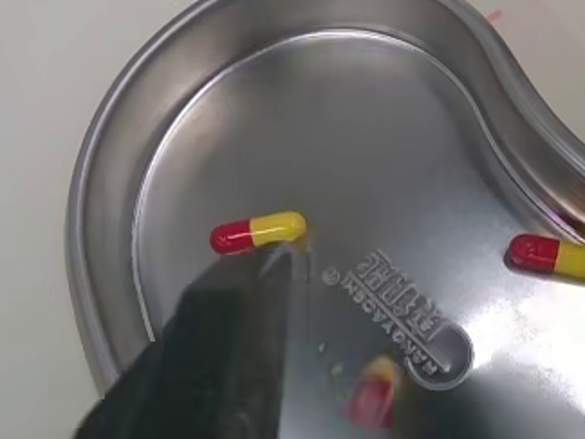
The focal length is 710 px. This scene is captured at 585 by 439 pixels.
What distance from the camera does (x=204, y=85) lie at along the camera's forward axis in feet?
0.663

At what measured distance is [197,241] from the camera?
185mm

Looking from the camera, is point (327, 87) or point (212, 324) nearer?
point (212, 324)

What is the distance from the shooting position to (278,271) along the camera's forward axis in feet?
0.319

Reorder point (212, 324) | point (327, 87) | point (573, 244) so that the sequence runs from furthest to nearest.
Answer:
point (327, 87) → point (573, 244) → point (212, 324)

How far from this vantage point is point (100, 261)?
6.92 inches

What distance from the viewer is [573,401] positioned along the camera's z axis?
145 millimetres

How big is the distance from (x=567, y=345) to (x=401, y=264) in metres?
0.044

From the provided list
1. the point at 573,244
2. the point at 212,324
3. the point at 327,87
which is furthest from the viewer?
the point at 327,87

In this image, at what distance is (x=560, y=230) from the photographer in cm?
15.9

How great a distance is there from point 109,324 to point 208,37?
0.276 feet

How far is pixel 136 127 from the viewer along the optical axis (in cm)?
19.7

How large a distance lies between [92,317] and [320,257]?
2.10 inches

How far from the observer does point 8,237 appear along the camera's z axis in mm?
198

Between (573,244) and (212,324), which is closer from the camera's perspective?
(212,324)

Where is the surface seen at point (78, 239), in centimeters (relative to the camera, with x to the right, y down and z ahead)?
(-4.9, 0.5, 17.4)

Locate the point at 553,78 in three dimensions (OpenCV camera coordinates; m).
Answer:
(0.070, -0.038, 0.183)

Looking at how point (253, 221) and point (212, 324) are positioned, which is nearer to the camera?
point (212, 324)

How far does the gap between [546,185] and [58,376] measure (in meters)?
0.123

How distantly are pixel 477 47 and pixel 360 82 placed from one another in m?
0.035

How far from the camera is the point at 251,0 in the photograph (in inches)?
7.80

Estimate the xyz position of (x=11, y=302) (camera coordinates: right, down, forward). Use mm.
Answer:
(-69, 21, 189)

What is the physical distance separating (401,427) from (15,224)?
0.114 metres
